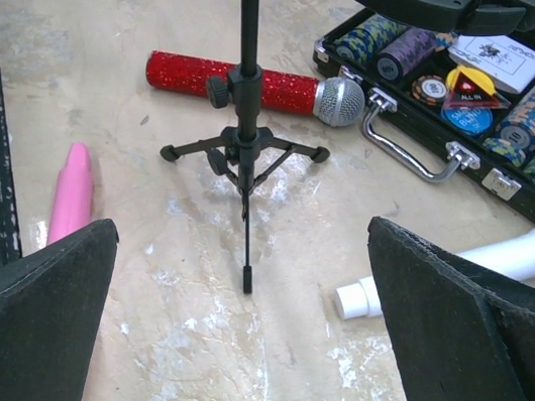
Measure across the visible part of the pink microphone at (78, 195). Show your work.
True size ≈ 3.0 cm
Opposite edges: (56, 192), (91, 198)
Apparent size = √((91 - 56)² + (198 - 192)²) = 36 px
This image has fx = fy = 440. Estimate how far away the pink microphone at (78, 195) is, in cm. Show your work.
Depth = focal length · true size / apparent size = 440 · 3.0 / 36 = 36.7 cm
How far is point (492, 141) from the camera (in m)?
0.41
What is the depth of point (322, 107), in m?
0.44
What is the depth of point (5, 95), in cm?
49.0
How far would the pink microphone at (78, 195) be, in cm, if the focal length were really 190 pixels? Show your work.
Depth = focal length · true size / apparent size = 190 · 3.0 / 36 = 15.8 cm
